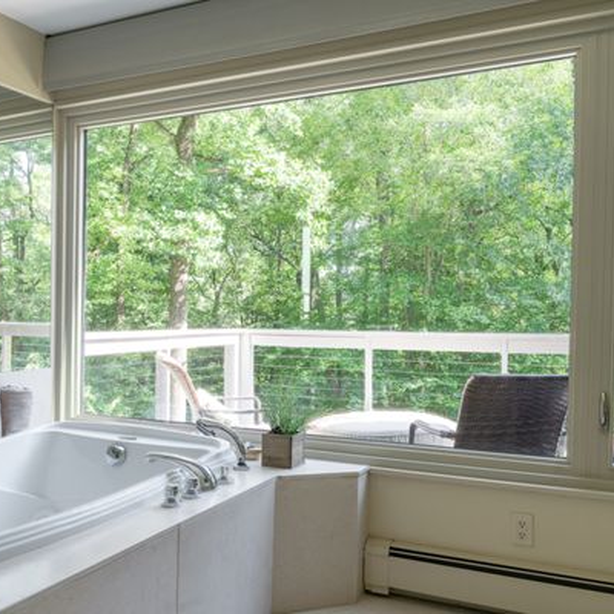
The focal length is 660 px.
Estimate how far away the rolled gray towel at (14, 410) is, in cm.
306.4
